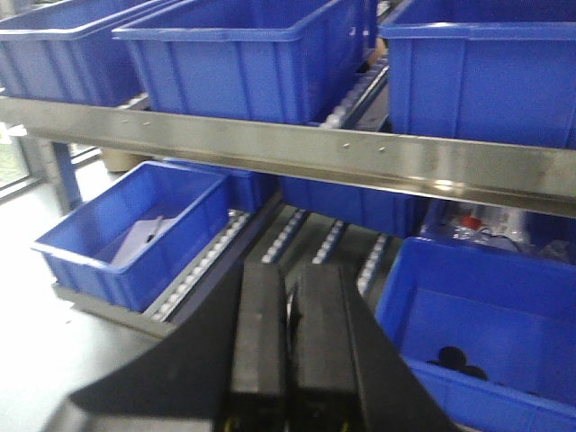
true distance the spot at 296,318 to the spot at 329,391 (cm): 2.3
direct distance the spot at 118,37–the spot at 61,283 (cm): 86.1
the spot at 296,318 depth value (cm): 9.7
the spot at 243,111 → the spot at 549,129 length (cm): 45.7
